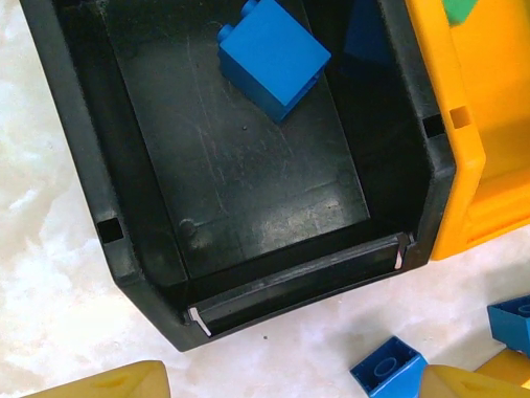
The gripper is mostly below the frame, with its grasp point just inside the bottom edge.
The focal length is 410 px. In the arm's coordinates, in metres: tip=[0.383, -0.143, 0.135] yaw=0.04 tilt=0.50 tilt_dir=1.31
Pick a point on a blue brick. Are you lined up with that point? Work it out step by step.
Blue brick: pixel (274, 54)
Spot straight below the gripper: (262, 316)
Offset right in the image ≈ 0.005 m
Offset up in the image ≈ 0.113 m
Image right, in the arm's axes = (cos(yaw), sin(yaw)) = (cos(0.04), sin(0.04)) = (0.999, 0.040)
Image up, in the arm's axes = (-sin(yaw), cos(yaw)) = (-0.040, 0.999)
Move = offset right × image right + offset up × image up = 0.005 × (0.999, 0.040) + 0.113 × (-0.040, 0.999) = (0.000, 0.113) m
New position = tip + move = (0.383, -0.143) + (0.000, 0.113) = (0.383, -0.030) m
Distance to move = √(0.000² + 0.113²) = 0.113 m
Lined up (within 0.02 m)? 0.113 ≥ 0.02, so no
